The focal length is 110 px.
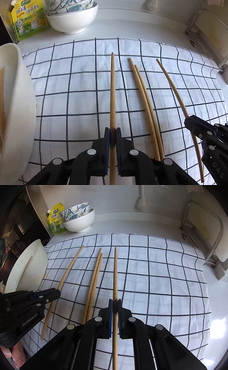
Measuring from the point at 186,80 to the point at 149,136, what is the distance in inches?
6.22

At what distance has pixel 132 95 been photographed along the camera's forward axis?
17.8 centimetres

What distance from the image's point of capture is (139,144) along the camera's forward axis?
14.2cm

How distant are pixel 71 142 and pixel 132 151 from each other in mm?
97

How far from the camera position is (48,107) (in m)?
0.155

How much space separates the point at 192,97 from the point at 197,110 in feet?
0.099

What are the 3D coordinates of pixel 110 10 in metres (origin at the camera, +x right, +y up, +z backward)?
(-0.011, 0.271, -0.286)

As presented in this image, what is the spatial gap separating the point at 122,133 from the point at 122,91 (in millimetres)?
67

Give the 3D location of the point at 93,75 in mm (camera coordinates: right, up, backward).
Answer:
(-36, 31, -190)

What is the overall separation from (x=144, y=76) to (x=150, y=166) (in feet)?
0.537

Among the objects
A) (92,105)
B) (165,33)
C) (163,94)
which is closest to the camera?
(92,105)

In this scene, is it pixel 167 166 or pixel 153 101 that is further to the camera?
pixel 153 101

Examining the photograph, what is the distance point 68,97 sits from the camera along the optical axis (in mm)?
166

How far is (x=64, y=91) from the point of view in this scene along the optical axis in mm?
170

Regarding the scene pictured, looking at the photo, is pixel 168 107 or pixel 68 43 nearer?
pixel 168 107

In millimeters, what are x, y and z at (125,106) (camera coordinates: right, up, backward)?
(19, -21, -168)

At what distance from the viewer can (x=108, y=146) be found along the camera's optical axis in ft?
0.279

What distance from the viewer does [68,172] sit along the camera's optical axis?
0.059m

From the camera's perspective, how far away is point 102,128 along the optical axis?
0.482 ft

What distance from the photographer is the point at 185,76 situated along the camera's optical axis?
0.216 meters

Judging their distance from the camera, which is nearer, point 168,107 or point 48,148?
point 48,148

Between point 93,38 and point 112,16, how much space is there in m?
0.177

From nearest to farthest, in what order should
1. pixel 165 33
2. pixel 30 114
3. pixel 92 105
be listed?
pixel 30 114 < pixel 92 105 < pixel 165 33
